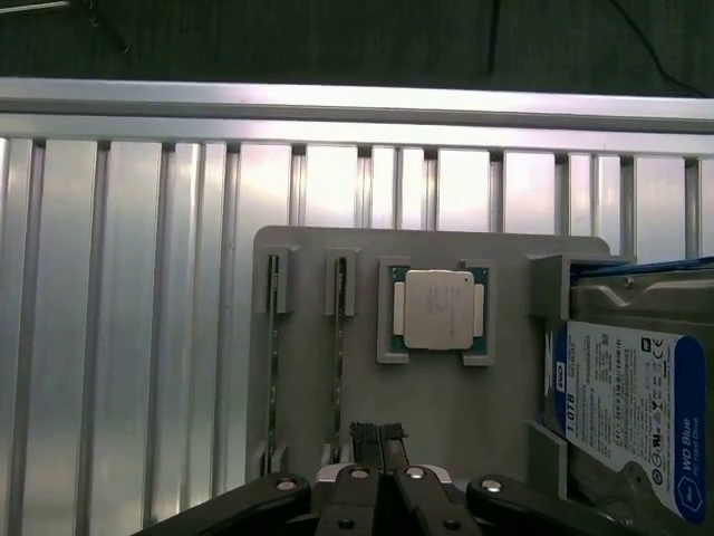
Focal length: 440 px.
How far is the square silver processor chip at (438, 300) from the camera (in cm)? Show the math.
Physical size ~ 4.3 cm
Endpoints: (438, 270), (438, 350)
Apparent size = 350 - 270 = 80 px
Depth = focal length * physical size / apparent size = 440 * 4.3 / 80 = 23.6 cm
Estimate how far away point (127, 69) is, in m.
1.117
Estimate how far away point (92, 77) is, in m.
1.114
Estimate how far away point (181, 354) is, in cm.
26.0
